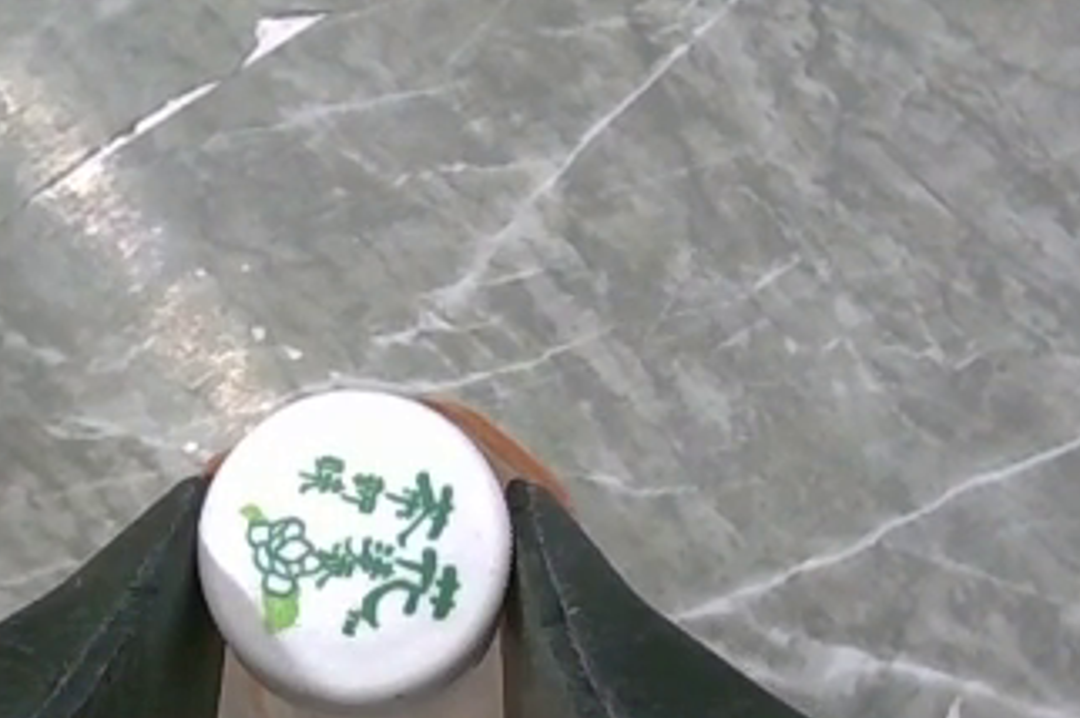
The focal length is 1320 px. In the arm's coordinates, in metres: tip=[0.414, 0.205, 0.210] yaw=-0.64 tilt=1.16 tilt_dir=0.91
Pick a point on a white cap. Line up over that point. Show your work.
White cap: pixel (357, 518)
Where the gripper would land: (359, 515)
Offset right in the picture ≈ 0.000 m
Offset up in the picture ≈ -0.005 m
Picture right, in the arm's axes = (cos(yaw), sin(yaw)) = (cos(-0.64), sin(-0.64)) = (0.802, -0.597)
Picture up, in the arm's axes = (-sin(yaw), cos(yaw)) = (0.597, 0.802)
Move = offset right × picture right + offset up × picture up = 0.000 × (0.802, -0.597) + (-0.005) × (0.597, 0.802) = (-0.003, -0.004) m
New position = tip + move = (0.414, 0.205) + (-0.003, -0.004) = (0.411, 0.201) m
Distance to move = √((-0.003)² + (-0.004)²) = 0.005 m
Lined up before moving (within 0.02 m)? 0.005 < 0.02, so yes
